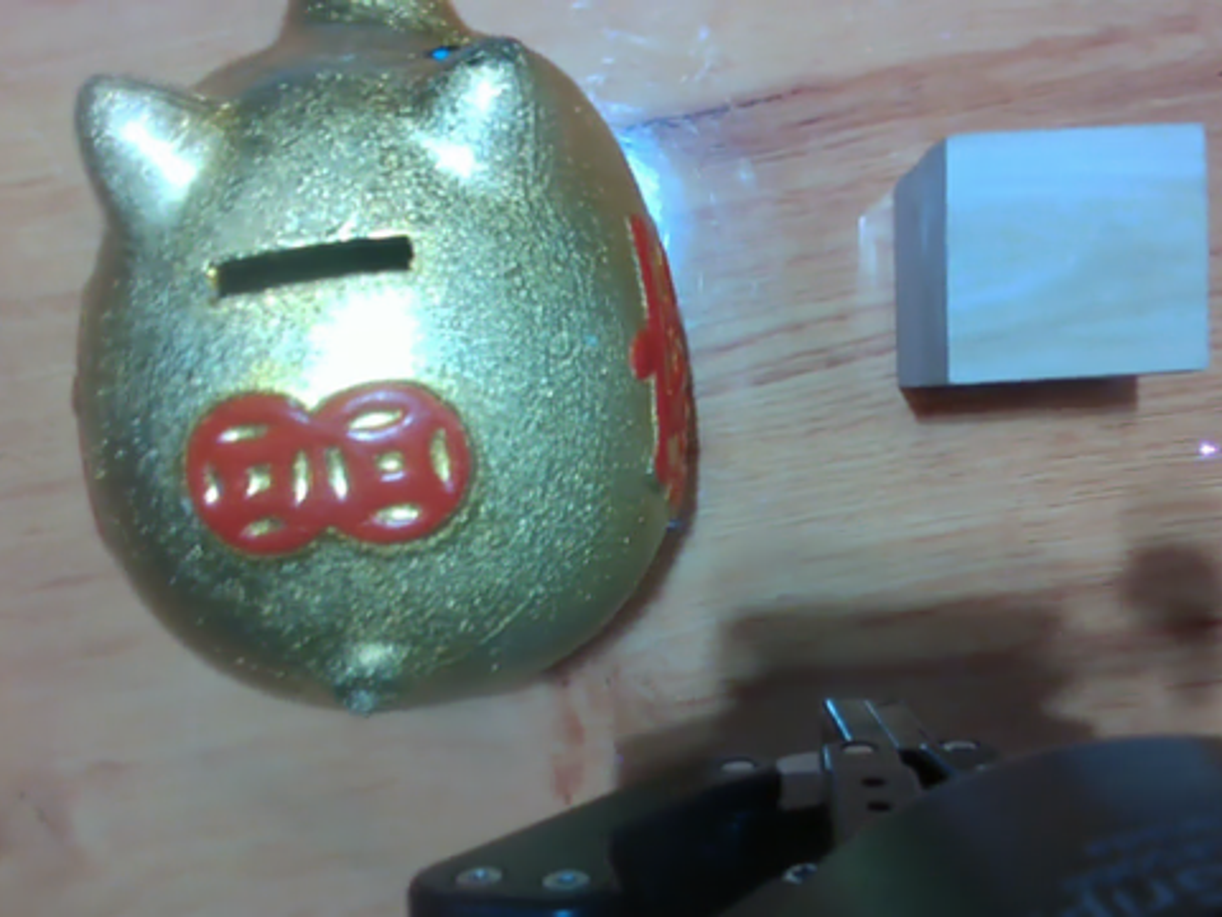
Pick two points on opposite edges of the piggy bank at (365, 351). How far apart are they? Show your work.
Physical size ≈ 12.2 cm
Edges: (76, 403), (673, 297)
Apparent size = sqrt((673 - 76)^2 + (403 - 297)^2) = 606 px
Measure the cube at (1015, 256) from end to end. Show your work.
Physical size ≈ 7.5 cm
Edges: (897, 263), (1207, 247)
Apparent size = sqrt((1207 - 897)^2 + (263 - 247)^2) = 310 px
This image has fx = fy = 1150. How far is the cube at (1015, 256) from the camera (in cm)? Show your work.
Distance = focal length * physical size / apparent size = 1150 * 7.5 / 310 = 27.8 cm
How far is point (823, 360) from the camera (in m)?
0.33
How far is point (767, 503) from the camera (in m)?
0.33
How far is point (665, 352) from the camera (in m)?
0.24
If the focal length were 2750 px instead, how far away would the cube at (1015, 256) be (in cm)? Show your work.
Distance = focal length * physical size / apparent size = 2750 * 7.5 / 310 = 66.5 cm
